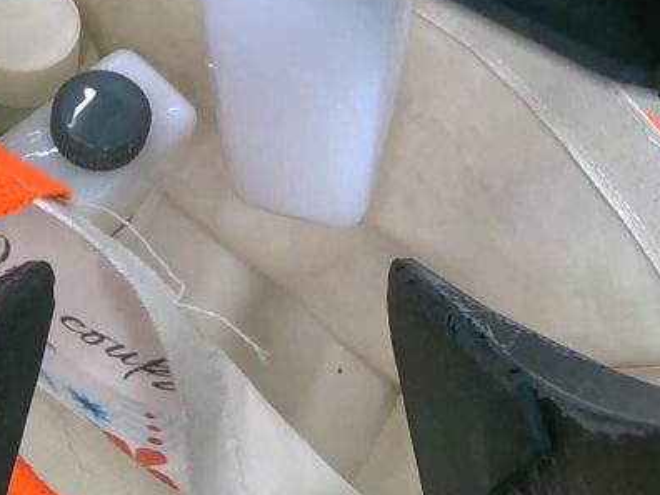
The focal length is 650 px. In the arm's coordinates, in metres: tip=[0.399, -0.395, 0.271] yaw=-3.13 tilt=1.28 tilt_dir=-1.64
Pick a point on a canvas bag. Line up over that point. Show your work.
Canvas bag: pixel (652, 287)
Where the gripper would land: (123, 393)
Gap right in the picture ≈ 0.171 m
Gap up in the picture ≈ 0.018 m
Picture right, in the arm's axes = (cos(yaw), sin(yaw)) = (cos(-3.13), sin(-3.13)) = (-1.000, -0.012)
Picture up, in the arm's axes = (-sin(yaw), cos(yaw)) = (0.012, -1.000)
Move = gap right × picture right + gap up × picture up = 0.171 × (-1.000, -0.012) + 0.018 × (0.012, -1.000) = (-0.171, -0.020) m
New position = tip + move = (0.399, -0.395) + (-0.171, -0.020) = (0.228, -0.415) m
Distance to move = √((-0.171)² + (-0.020)²) = 0.172 m
Already lined up (within 0.02 m)? 0.172 ≥ 0.02, so no
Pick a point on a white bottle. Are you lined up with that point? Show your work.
White bottle: pixel (115, 127)
Where the gripper would land: (123, 393)
Gap right in the picture ≈ -0.023 m
Gap up in the picture ≈ 0.070 m
Picture right, in the arm's axes = (cos(yaw), sin(yaw)) = (cos(-3.13), sin(-3.13)) = (-1.000, -0.012)
Picture up, in the arm's axes = (-sin(yaw), cos(yaw)) = (0.012, -1.000)
Move = gap right × picture right + gap up × picture up = -0.023 × (-1.000, -0.012) + 0.070 × (0.012, -1.000) = (0.024, -0.070) m
New position = tip + move = (0.399, -0.395) + (0.024, -0.070) = (0.423, -0.465) m
Distance to move = √(0.024² + (-0.070)²) = 0.074 m
Lined up (within 0.02 m)? 0.074 ≥ 0.02, so no
